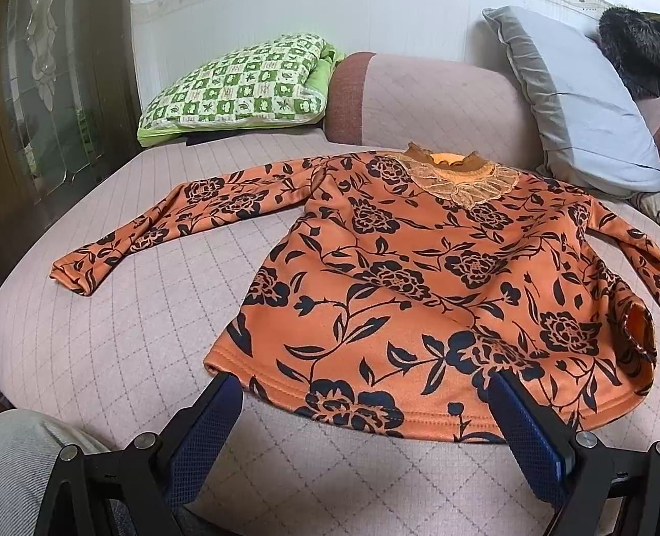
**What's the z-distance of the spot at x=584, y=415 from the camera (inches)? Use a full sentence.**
The distance between the lens and the spot at x=584, y=415 is 4.3 in.

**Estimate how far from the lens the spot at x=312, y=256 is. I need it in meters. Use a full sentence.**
The spot at x=312, y=256 lies at roughly 0.182 m from the camera.

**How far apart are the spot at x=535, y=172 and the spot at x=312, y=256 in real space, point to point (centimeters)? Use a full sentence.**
A string stretched from the spot at x=535, y=172 to the spot at x=312, y=256 would measure 48.5 cm.

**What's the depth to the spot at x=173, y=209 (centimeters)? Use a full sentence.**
In this image, the depth of the spot at x=173, y=209 is roughly 26.1 cm.

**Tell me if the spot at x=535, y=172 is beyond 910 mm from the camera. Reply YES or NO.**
NO.

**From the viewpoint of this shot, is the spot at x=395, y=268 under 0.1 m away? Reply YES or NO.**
NO.

